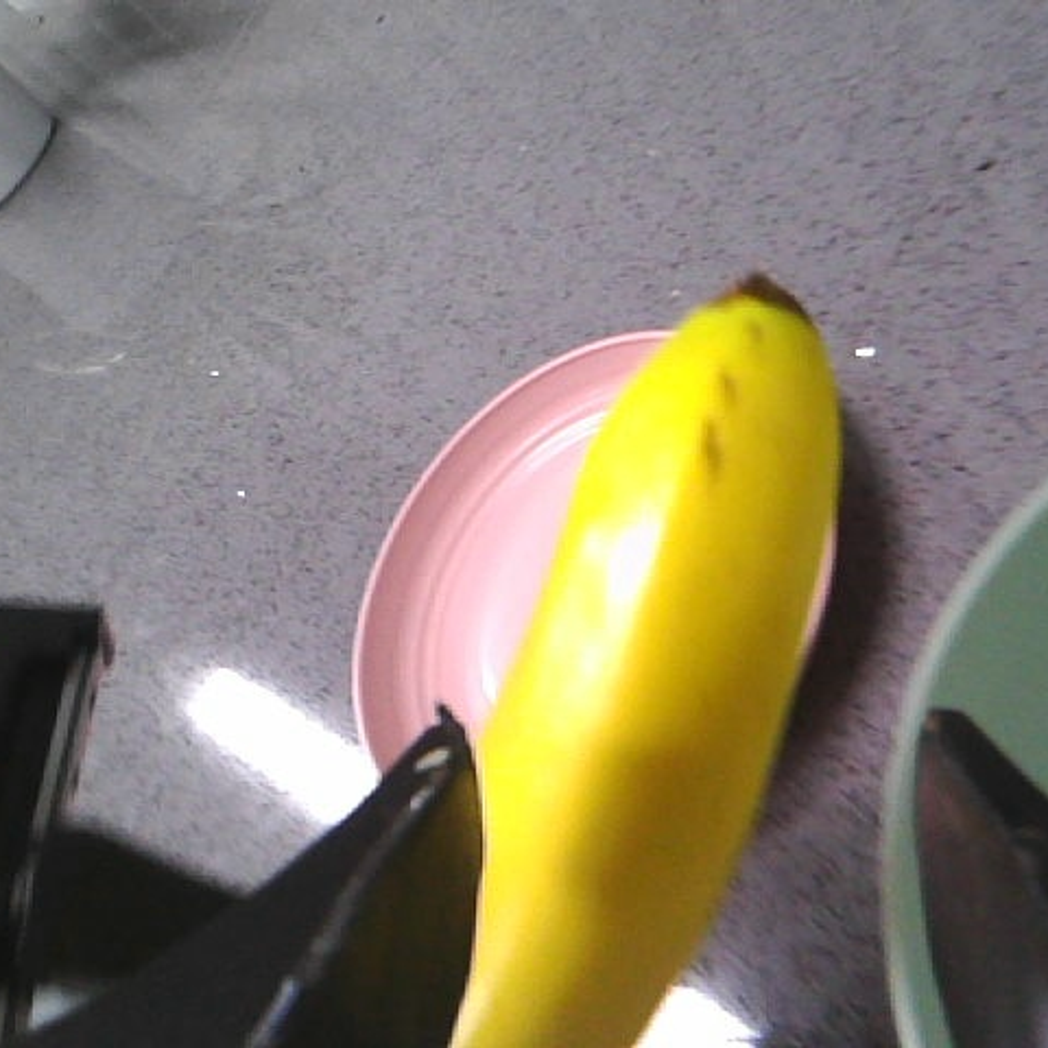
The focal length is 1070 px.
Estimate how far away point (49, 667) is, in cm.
18.8
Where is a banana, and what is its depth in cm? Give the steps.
Location: (632, 736)
Edge pixels: (530, 632), (781, 726)
Size in the image = sqrt((781 - 530)^2 + (726 - 632)^2) = 268 px
True size ≈ 3.9 cm
Depth = focal length * true size / size in the image = 1070 * 3.9 / 268 = 15.6 cm
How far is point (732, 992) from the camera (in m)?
0.30
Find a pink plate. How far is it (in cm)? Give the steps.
Location: (470, 544)
Edge pixels: (374, 759), (565, 354)
Size in the image = sqrt((565 - 374)^2 + (759 - 354)^2) = 448 px
True size ≈ 17.0 cm
Depth = focal length * true size / size in the image = 1070 * 17.0 / 448 = 40.6 cm
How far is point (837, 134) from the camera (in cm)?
45.6
